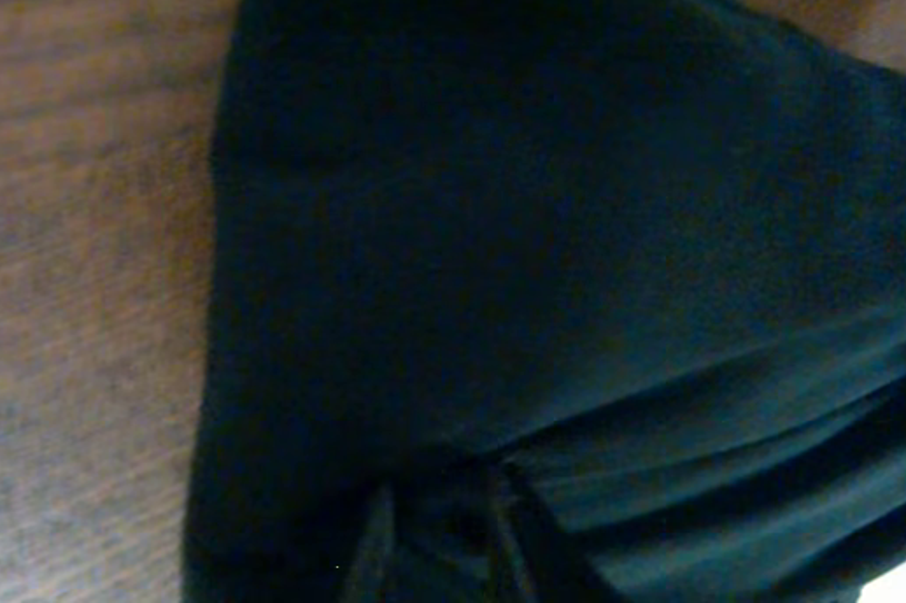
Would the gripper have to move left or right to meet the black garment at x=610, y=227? Easy: right.
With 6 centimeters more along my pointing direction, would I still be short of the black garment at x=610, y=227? Nope
